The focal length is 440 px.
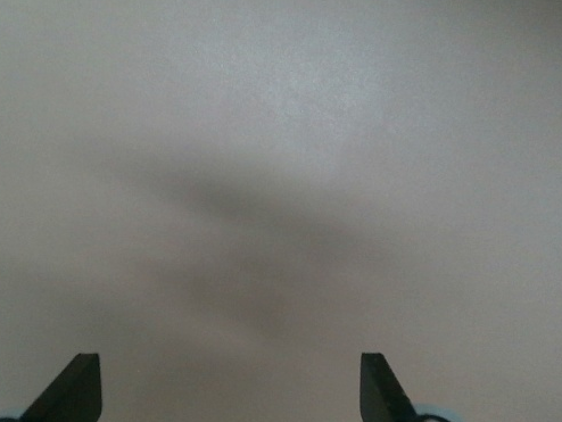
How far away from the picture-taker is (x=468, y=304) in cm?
40.4

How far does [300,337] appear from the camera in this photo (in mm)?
409

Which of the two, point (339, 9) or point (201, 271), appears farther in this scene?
point (201, 271)

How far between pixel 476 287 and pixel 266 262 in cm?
18.7

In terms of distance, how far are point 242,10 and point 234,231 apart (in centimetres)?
18.8

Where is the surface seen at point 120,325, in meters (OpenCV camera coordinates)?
(-0.151, 0.107, 0.408)

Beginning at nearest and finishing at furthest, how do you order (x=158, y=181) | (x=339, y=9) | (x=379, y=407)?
(x=379, y=407)
(x=339, y=9)
(x=158, y=181)

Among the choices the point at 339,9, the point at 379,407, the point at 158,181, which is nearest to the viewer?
the point at 379,407

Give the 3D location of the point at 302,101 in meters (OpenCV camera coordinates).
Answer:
(0.017, -0.093, 0.373)

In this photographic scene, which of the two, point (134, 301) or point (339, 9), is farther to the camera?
point (134, 301)

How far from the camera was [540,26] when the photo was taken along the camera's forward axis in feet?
1.187

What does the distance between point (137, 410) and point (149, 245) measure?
0.540 ft

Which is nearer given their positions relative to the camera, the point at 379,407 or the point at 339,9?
the point at 379,407

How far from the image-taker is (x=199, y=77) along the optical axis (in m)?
0.369

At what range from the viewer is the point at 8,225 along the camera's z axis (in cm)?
39.2

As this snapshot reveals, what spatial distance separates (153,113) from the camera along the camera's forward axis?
374 millimetres

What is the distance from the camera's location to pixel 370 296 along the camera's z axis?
0.403 metres

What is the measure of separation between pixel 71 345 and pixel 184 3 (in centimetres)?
32.8

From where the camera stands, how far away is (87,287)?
401 mm

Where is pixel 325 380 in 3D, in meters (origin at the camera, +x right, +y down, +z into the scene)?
(0.041, 0.157, 0.417)

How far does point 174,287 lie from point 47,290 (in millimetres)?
121

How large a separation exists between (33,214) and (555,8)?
0.479 meters

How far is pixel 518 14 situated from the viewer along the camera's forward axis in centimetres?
36.0
